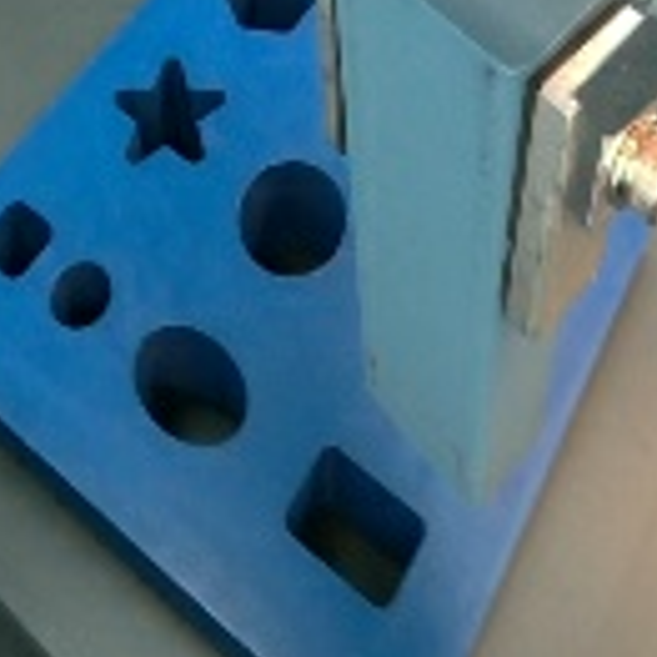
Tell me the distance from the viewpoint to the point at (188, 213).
317 mm
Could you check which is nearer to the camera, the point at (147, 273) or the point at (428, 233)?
The point at (428, 233)
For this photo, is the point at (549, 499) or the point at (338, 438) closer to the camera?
The point at (338, 438)
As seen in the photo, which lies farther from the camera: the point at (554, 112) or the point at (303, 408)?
The point at (303, 408)
